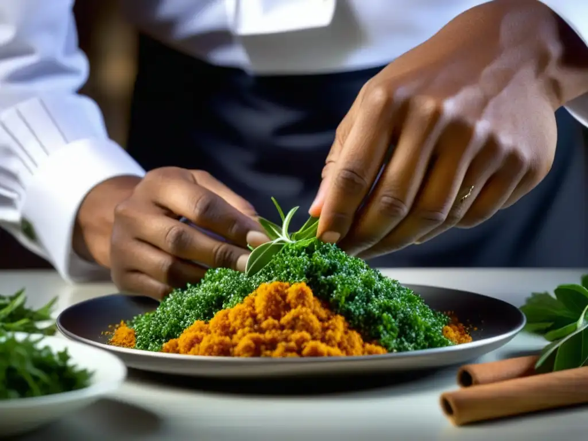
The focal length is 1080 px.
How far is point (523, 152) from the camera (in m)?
0.747
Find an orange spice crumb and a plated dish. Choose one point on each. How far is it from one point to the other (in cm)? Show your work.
Orange spice crumb: pixel (274, 327), depth ≈ 60.4 cm
Plated dish: pixel (287, 314), depth ≈ 60.6 cm
Gap in the image plane ≈ 1.0 cm
Depth gap = 60.6 - 60.4 = 0.2 cm
Straight-line distance = √(gap in the image plane² + depth gap²) = √(1.0² + 0.2²) = 1.0 cm
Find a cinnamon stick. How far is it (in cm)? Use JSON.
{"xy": [496, 371], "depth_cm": 57.9}
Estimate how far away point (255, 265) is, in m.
0.707
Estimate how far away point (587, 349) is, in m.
0.606
